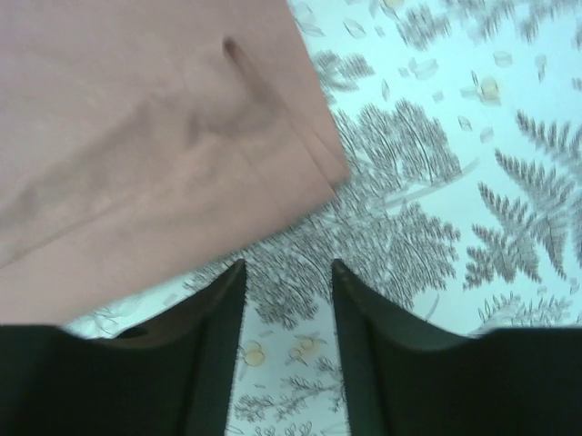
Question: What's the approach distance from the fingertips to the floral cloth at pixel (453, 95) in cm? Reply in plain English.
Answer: The along-axis distance from the fingertips to the floral cloth at pixel (453, 95) works out to 7.4 centimeters.

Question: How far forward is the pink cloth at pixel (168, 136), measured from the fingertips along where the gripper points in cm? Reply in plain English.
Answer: The along-axis distance from the fingertips to the pink cloth at pixel (168, 136) works out to 6.4 centimeters.

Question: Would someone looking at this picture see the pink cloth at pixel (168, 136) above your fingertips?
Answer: Yes.

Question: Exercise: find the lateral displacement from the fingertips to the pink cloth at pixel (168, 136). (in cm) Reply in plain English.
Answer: In the left-right direction, the pink cloth at pixel (168, 136) is displaced from the claw by 5.9 centimeters to the left.

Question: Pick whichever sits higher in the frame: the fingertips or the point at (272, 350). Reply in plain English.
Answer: The fingertips are higher in the frame.

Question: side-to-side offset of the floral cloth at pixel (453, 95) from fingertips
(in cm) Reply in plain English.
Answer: The side offset from the fingertips to the floral cloth at pixel (453, 95) works out to 7.9 centimeters to the right.

